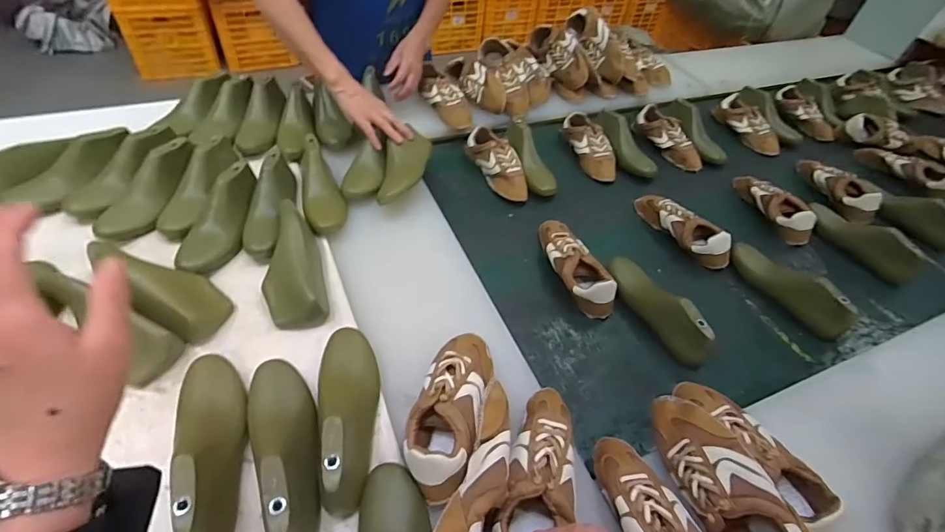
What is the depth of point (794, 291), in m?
0.85
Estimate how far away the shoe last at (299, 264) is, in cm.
74.9
